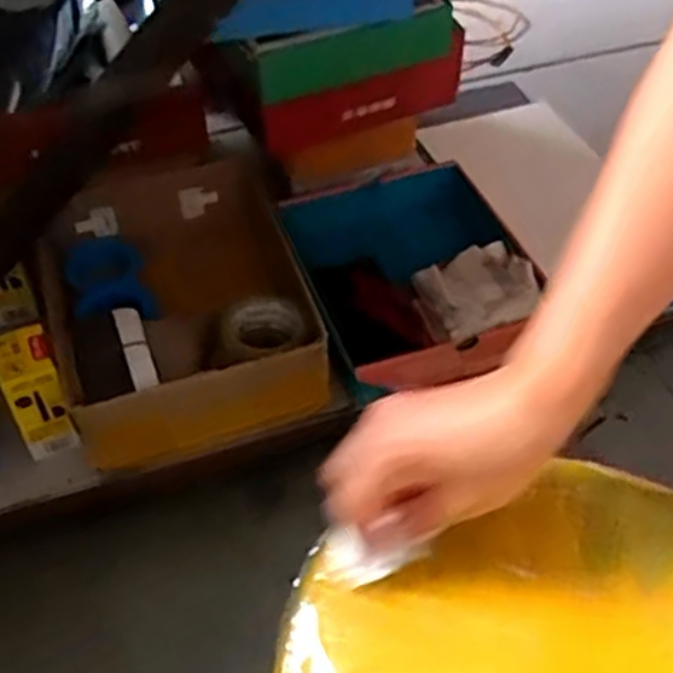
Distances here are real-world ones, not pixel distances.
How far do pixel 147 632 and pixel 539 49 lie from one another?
1.165 metres

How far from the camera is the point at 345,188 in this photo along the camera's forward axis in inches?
44.09

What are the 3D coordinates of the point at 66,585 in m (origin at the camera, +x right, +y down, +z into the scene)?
(-0.279, 0.257, 0.851)

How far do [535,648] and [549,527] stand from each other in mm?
70

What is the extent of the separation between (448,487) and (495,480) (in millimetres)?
24

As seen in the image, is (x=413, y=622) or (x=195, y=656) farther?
(x=195, y=656)

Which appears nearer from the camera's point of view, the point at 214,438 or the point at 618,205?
the point at 618,205

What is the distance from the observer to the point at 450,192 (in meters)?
1.109

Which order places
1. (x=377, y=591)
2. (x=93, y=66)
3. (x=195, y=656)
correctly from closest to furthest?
(x=377, y=591) → (x=195, y=656) → (x=93, y=66)

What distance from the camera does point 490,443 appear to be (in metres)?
0.399

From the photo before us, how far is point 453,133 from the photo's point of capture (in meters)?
1.337

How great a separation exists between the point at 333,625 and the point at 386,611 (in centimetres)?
2.8

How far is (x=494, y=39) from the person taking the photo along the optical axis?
4.846 feet

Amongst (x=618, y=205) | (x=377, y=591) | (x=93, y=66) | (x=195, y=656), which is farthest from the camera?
(x=93, y=66)

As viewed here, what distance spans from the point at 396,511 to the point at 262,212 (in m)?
0.709

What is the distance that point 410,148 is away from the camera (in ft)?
3.707

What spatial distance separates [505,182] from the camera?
1345 millimetres

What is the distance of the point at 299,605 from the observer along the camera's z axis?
0.438 metres

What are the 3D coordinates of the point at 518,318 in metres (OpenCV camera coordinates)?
(0.207, -0.021, 0.928)

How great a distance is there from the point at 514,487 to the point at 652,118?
7.40 inches

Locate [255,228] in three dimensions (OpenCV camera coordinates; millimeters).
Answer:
(-106, -141, 1076)

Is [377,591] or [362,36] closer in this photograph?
[377,591]

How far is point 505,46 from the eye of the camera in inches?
57.79
